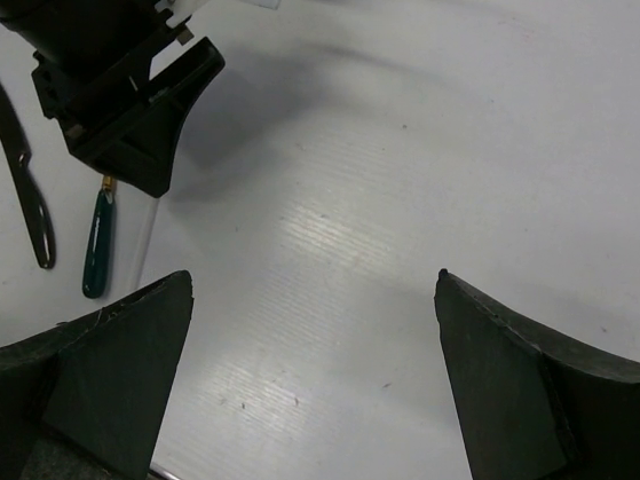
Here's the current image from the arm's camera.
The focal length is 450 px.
Query: Give the lateral move that would center the gripper on the knife at [9, 127]. Answer in cm.
Result: Left 26.7 cm.
Query: Along the gripper's pointing direction, how far is the fingertip plane from the knife at [9, 127] in cm?
Result: 22.5 cm.
